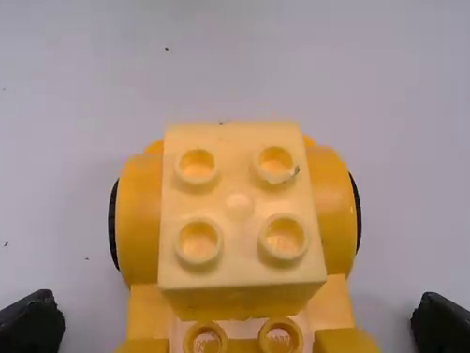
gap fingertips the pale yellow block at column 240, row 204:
3.6 centimetres
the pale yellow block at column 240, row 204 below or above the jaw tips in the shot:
above
